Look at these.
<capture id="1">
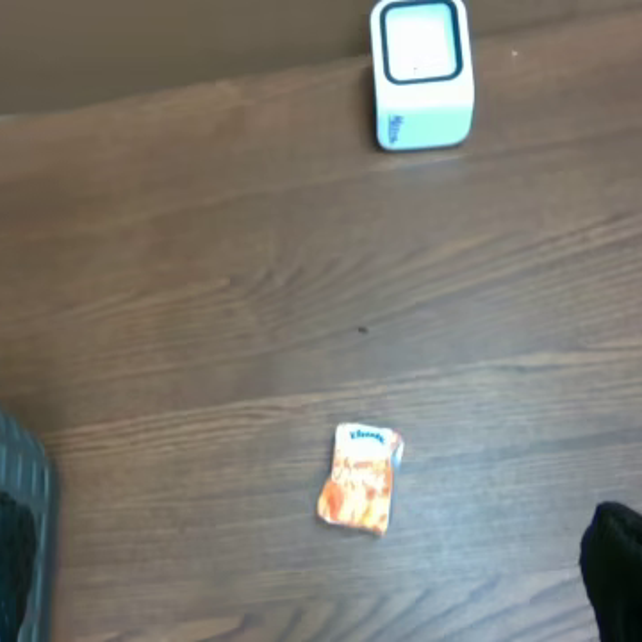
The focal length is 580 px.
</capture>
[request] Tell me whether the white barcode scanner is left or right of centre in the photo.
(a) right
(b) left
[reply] a
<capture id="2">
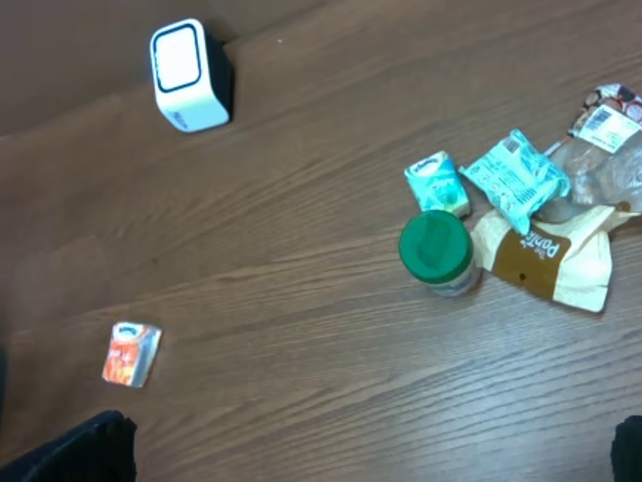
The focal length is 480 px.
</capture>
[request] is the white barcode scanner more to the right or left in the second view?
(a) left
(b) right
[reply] a
